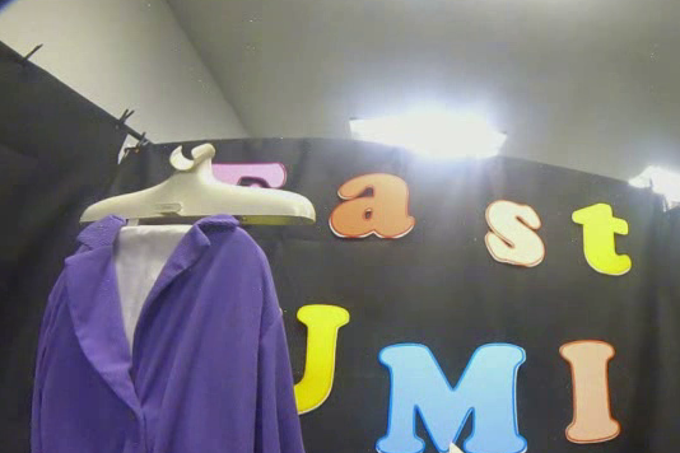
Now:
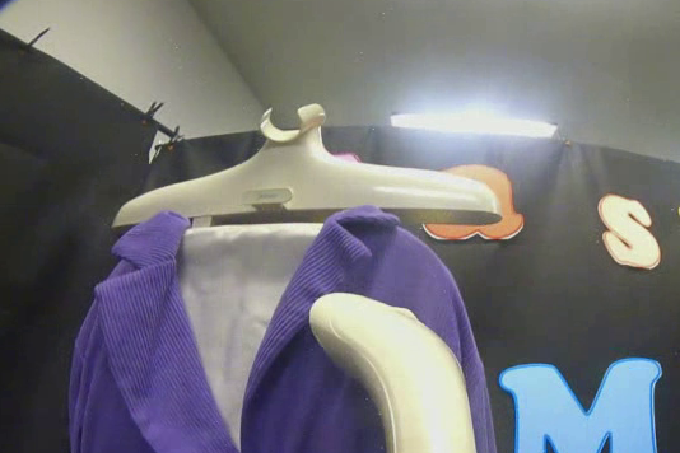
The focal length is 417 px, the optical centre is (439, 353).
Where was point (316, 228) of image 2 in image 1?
[187, 228]
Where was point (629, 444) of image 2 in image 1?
[492, 421]
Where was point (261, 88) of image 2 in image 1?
[234, 95]
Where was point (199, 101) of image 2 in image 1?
[173, 107]
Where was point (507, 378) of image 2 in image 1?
[385, 354]
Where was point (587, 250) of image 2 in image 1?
[469, 248]
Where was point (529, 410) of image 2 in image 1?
[402, 383]
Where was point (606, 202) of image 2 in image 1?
[495, 207]
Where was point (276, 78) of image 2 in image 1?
[248, 86]
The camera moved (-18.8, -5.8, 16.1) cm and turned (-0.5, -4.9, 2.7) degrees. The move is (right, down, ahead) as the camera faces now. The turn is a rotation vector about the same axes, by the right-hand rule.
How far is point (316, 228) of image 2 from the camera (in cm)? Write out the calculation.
Match in image 1: (187, 228)
Lens distortion: too large to triangulate
Depth by eye ≈ 30.2 cm
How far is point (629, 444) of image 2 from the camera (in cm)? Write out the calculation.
Match in image 1: (492, 421)
Lens distortion: too large to triangulate
Depth by eye ≈ 82.5 cm
